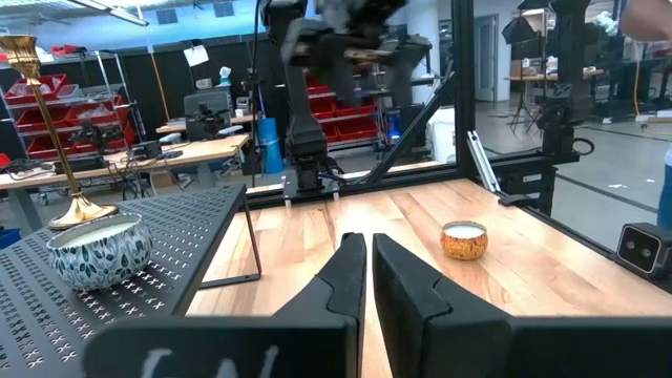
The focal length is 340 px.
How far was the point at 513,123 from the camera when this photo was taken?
3.90 metres

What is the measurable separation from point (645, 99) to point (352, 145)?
342.3 cm

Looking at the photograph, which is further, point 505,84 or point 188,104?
point 505,84

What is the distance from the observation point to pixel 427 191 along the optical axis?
2.393 feet

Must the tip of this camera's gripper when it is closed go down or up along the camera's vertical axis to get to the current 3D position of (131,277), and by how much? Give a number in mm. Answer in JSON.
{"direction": "down", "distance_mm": 42}

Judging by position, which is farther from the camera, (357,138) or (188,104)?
(357,138)

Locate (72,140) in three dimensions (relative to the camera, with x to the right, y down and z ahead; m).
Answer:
(-1.888, -0.371, 2.389)

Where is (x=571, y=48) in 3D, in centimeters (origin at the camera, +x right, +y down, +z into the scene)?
(46.4, -28.6, 67.1)

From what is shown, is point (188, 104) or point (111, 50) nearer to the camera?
point (188, 104)

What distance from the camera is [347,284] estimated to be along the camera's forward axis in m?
0.07

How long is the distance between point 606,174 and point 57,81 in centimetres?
524.4

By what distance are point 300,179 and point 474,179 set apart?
390 mm

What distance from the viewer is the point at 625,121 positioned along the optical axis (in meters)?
4.13

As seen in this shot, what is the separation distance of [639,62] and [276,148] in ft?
13.80

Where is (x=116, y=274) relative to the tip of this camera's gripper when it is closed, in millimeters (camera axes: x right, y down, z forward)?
(-161, 36, 118)

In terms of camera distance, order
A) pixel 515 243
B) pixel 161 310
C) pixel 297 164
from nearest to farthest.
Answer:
pixel 161 310 → pixel 515 243 → pixel 297 164

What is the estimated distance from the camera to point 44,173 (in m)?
2.05

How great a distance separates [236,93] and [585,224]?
12.855ft

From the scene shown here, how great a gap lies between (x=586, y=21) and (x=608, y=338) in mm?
836

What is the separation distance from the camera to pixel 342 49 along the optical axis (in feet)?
1.18

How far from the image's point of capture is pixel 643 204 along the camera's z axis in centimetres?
216.2

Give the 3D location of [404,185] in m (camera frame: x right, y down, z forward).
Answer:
(0.151, -0.016, 0.782)

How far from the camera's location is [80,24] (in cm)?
406.0

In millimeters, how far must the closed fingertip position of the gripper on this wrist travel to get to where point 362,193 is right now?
657

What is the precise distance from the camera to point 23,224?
2.26 meters

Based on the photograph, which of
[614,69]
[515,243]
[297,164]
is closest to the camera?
[515,243]

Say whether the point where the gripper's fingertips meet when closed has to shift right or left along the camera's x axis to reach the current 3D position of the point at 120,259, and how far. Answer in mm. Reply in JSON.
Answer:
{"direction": "left", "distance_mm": 157}
